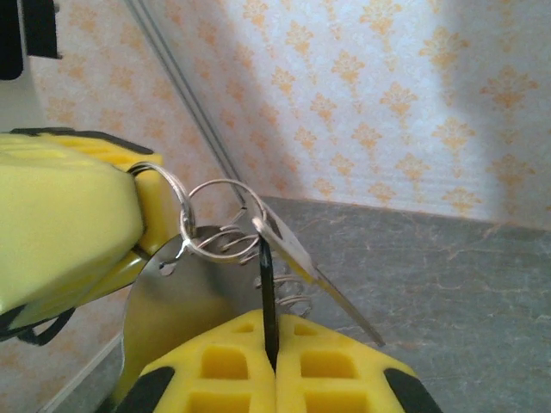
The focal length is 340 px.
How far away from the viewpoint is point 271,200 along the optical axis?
874 mm

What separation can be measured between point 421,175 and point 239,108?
1.366 ft

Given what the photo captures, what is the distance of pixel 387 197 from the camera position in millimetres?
654

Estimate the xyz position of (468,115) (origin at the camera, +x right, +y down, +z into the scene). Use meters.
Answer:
(0.264, -0.122, 0.464)

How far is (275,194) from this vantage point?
89.5 centimetres

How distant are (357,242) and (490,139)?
0.271 m

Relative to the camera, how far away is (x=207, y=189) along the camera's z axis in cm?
89.8

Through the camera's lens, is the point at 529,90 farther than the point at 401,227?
No

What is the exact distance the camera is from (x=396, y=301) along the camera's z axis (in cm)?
49.6

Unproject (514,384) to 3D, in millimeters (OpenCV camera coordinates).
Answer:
(254, 195, 360)

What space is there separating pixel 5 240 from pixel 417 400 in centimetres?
8.5

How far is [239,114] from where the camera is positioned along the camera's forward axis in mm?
774

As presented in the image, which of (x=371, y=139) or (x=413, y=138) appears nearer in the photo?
(x=413, y=138)

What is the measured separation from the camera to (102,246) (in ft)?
0.246

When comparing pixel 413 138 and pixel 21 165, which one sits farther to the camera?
pixel 413 138

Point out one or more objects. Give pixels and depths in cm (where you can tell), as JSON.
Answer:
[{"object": "edge-on key", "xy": [266, 284]}, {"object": "worktop", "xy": [448, 258], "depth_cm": 51.9}, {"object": "keyring", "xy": [215, 219]}]

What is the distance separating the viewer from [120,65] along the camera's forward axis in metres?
0.709

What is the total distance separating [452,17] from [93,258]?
0.477m
